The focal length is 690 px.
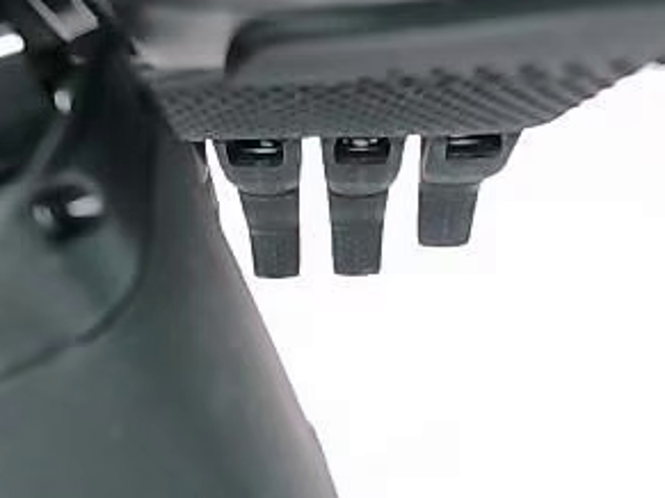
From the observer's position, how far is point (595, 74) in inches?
2.81

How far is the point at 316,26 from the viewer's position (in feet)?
0.200

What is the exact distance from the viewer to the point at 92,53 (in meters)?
0.056

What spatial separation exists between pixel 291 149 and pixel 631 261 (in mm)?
420

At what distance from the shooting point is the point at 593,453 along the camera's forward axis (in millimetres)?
465

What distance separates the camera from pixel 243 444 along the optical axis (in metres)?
0.062

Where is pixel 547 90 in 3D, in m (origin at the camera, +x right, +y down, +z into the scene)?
(0.022, -0.016, 0.077)

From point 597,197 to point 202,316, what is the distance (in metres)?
0.491

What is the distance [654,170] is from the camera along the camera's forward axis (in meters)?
0.495

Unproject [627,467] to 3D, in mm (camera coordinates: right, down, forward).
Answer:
(192, 143, 455)

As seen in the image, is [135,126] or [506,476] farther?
[506,476]

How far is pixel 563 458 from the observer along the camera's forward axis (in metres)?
0.471

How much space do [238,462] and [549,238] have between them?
482 millimetres

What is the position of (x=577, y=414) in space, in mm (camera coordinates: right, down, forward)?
(165, 113, 475)

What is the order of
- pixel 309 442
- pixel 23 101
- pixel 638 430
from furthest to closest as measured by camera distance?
pixel 638 430 → pixel 309 442 → pixel 23 101

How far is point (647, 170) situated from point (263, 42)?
488 mm

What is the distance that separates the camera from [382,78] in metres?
0.073

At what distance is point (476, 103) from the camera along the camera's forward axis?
3.24 inches

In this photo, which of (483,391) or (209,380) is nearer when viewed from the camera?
(209,380)

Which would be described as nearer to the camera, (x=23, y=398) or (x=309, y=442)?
(x=23, y=398)

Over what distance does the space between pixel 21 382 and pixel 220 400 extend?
0.056 ft

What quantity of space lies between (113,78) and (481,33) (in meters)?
0.031

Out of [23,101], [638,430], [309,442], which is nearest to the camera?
[23,101]
